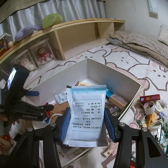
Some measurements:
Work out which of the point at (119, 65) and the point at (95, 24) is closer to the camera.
The point at (119, 65).
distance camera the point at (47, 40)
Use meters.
0.489 m.
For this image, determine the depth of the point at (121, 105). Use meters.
0.235 m.
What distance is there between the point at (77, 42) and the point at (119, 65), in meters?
0.588 m.
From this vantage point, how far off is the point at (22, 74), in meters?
0.121 m.
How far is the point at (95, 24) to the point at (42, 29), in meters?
0.768 m.
